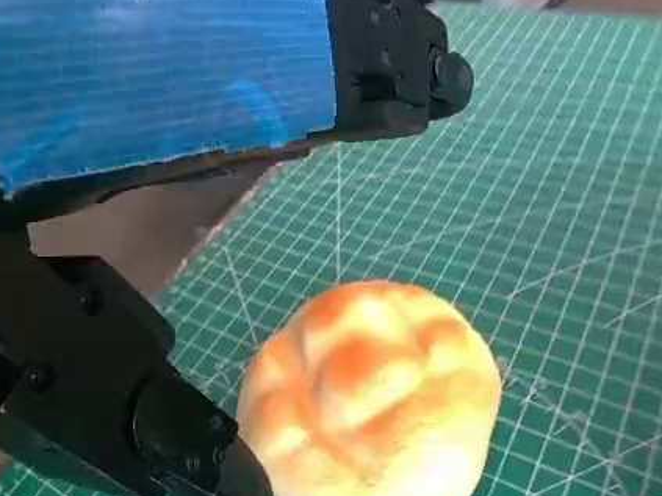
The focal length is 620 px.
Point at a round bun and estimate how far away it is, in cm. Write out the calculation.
Location: (366, 409)
Edge pixels: (246, 375), (491, 436)
Apparent size = sqrt((491 - 246)^2 + (436 - 375)^2) = 252 px
Real size: about 7.2 cm
Distance from the camera = focal length * real size / apparent size = 620 * 7.2 / 252 = 17.7 cm
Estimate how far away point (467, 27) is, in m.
0.388
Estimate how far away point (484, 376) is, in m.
0.172
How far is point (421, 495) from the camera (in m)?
0.160
